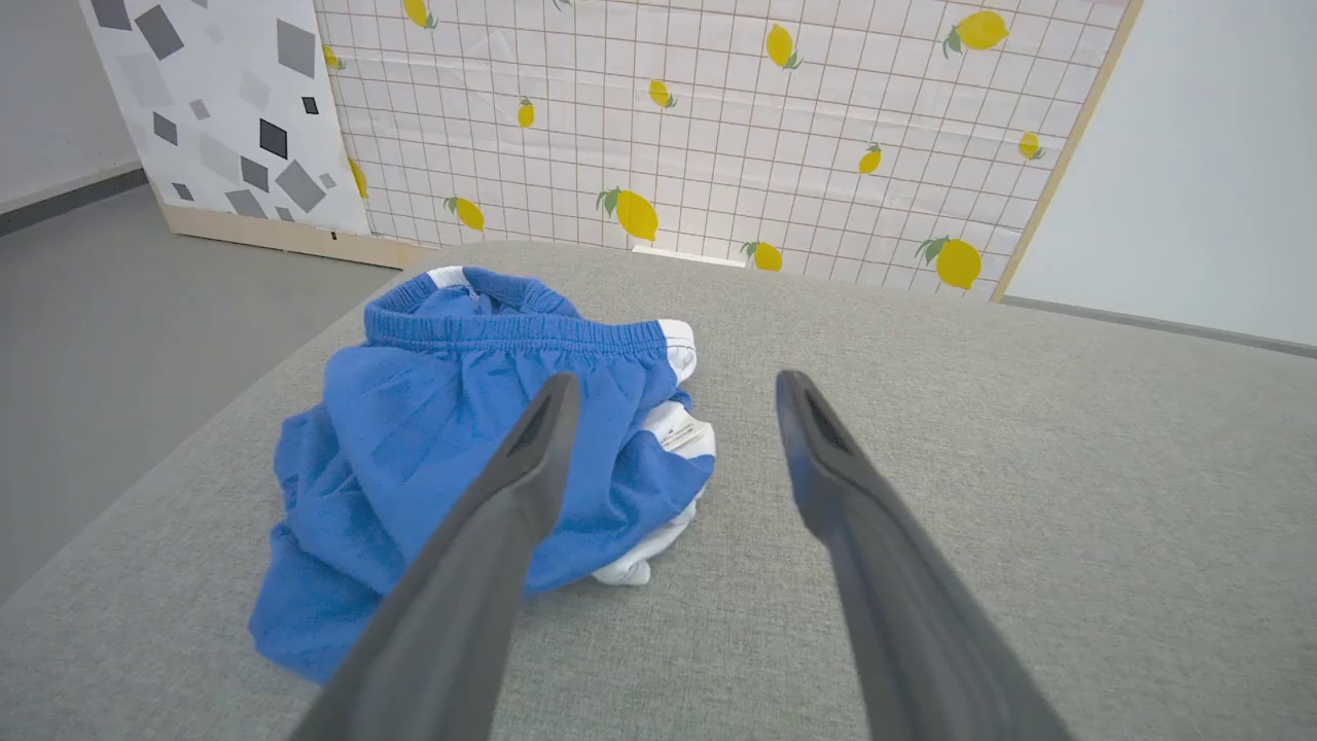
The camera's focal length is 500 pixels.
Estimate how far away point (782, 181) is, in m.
0.853
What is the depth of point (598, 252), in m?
0.452
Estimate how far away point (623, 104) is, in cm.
82.4
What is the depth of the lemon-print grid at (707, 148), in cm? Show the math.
Actual size ≈ 123.1 cm
Opposite edges: (349, 148), (1061, 148)
Size in pixels = 1061 − 349 = 712 px
Depth = focal length × actual size / size in pixels = 500 × 123.1 / 712 = 86.4 cm
